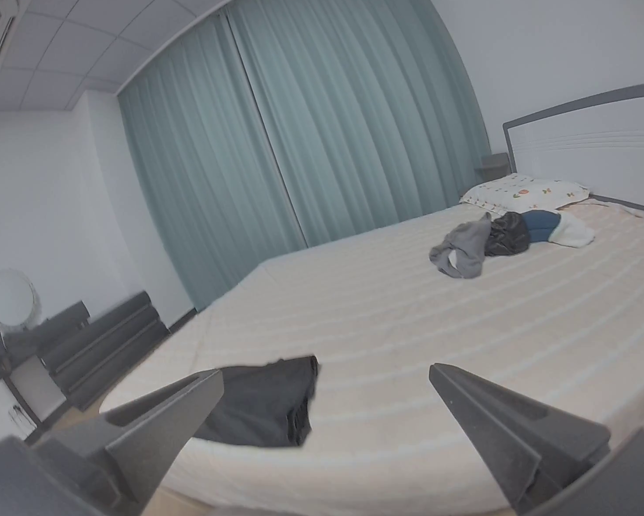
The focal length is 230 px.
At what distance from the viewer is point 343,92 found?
150.1 centimetres

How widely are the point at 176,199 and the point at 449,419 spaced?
260.3 cm

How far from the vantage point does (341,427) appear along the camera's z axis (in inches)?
12.38

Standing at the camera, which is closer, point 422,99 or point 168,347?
point 168,347

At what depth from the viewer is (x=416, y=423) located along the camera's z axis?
0.277m

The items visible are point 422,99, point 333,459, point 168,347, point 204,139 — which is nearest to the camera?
point 333,459

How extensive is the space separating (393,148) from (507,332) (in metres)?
1.568

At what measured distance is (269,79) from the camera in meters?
1.549

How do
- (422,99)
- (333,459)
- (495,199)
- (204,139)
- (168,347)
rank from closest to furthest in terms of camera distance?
(333,459), (168,347), (495,199), (422,99), (204,139)

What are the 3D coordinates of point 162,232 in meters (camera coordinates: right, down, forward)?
(-1.789, -0.287, 2.229)

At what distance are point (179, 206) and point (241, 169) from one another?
83.4cm

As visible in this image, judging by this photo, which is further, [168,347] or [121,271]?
[121,271]

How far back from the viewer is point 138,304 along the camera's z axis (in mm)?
1863

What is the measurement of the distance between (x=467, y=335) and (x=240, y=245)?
2.007 meters

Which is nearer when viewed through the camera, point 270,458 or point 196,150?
point 270,458

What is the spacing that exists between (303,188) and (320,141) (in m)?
0.395

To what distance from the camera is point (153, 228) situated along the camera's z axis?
2188 mm

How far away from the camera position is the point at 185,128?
1806mm

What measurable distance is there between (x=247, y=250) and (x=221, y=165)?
0.815 meters

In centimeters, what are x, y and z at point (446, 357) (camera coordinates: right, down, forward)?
(23.0, 18.4, 36.9)

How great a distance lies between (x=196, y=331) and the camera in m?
0.870

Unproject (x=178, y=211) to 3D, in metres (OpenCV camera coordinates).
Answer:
(-1.493, -0.479, 2.104)

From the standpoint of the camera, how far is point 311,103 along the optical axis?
156.7cm
